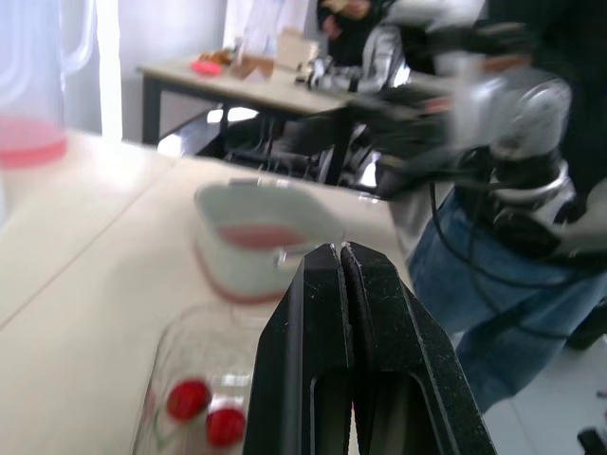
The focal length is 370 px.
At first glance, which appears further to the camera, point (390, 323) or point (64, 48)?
point (64, 48)

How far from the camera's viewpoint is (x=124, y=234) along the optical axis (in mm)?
447

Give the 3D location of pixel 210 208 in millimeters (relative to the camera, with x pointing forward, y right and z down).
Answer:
(453, -117, -20)

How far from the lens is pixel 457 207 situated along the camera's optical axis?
674 mm

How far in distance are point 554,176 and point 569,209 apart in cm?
4.8

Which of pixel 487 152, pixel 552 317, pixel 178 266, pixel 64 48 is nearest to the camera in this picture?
pixel 487 152

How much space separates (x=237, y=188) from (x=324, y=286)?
1.369ft

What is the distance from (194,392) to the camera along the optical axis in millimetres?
262

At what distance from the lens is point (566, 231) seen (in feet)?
1.217

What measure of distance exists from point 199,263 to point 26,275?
0.167m

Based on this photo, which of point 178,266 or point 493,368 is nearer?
point 178,266

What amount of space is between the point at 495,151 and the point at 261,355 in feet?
1.051

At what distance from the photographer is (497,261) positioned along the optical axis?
62.9 cm

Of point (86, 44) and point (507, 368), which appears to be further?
point (507, 368)

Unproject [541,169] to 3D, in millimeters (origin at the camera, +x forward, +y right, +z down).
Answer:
(329, 209, -49)

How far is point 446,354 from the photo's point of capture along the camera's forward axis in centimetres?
6.1

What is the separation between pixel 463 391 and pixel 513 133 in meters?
0.303

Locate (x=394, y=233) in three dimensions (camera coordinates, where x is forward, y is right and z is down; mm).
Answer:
(606, 142, 14)

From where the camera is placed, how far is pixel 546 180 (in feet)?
1.107

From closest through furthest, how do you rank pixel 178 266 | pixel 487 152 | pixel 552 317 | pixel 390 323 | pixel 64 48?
pixel 390 323 < pixel 487 152 < pixel 178 266 < pixel 64 48 < pixel 552 317

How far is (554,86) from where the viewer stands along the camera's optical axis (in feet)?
0.930

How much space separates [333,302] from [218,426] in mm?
231

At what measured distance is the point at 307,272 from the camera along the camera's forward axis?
0.075 m
